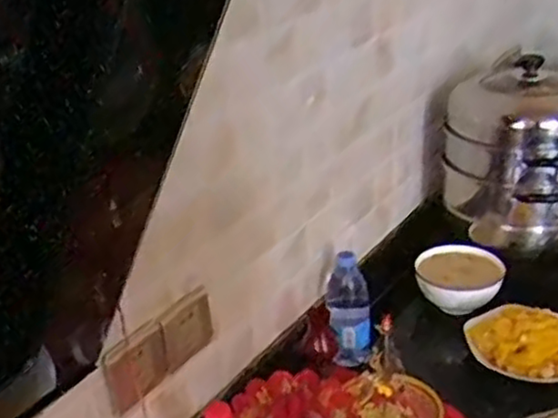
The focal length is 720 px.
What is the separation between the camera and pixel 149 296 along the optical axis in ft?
2.658

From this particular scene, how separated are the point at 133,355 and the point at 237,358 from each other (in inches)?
9.30

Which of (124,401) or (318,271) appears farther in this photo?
(318,271)

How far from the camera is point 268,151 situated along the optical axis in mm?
997

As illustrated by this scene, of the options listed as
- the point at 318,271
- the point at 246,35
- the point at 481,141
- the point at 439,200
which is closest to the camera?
the point at 246,35

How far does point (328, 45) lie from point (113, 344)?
1.708ft

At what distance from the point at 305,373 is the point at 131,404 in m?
0.276

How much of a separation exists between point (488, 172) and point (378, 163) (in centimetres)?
20.7

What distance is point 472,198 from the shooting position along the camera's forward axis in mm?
1374

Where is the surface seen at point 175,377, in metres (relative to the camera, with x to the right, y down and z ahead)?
(-0.133, 0.215, 0.898)

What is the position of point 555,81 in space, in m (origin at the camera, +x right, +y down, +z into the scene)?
(0.484, -0.222, 1.297)

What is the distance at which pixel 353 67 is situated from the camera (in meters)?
1.106

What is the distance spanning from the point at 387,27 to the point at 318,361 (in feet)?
1.795

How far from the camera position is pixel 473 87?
127.3 centimetres

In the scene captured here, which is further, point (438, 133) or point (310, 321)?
point (438, 133)

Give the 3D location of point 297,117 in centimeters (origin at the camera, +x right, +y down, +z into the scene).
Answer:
(2.6, -12.9, 104.0)

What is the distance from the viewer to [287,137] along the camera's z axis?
1031 millimetres

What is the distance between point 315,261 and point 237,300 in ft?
0.581

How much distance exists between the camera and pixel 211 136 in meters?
0.886

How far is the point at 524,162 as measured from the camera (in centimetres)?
129.1

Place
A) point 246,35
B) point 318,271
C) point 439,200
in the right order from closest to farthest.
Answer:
point 246,35, point 318,271, point 439,200

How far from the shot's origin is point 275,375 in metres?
0.993

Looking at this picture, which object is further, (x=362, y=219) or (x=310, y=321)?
(x=362, y=219)
